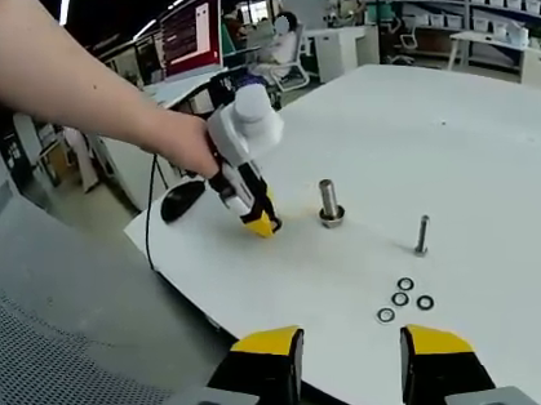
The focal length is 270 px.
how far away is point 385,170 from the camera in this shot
Maybe 17.2 in.

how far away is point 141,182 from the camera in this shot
Maybe 76.5 in.

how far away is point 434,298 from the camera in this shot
Maybe 9.4 in.

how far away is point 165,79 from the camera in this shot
Maybe 34.5 in.

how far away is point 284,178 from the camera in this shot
Maybe 19.8 in.

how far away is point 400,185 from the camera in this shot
Maybe 15.7 in.

